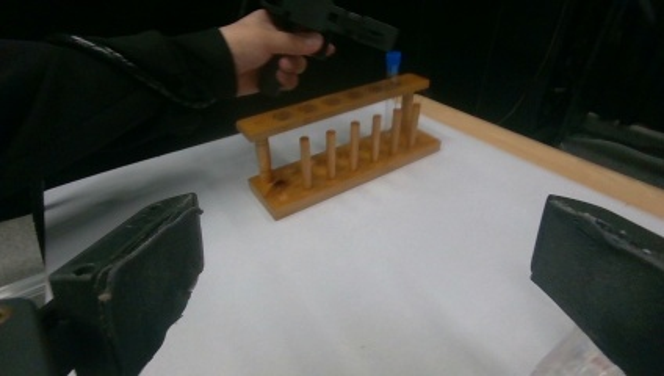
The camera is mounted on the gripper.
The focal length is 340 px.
[request] Please tell me the depth of the blue-capped tube at (393, 63) as seen from the camera.
[reply] The blue-capped tube at (393, 63) sits about 38.6 cm away.
[request] Give the depth of the point at (461, 350) relative to the camera.
[reply] Approximately 23.0 cm.
[request] I'm trying to figure out if the point at (616, 82) or the point at (479, 74) is closer to the camera. Which?
[reply] I'd say the point at (479, 74).
[request] I want to know how far the point at (257, 33) is from the camera.
[reply] Somewhere near 33.5 cm.
[request] Which sits in front relative to the camera, the point at (373, 304) or the point at (531, 121)?
[reply] The point at (373, 304) is the nearer one.
[request] Estimate depth: the point at (611, 176).
[reply] About 42.2 cm from the camera.
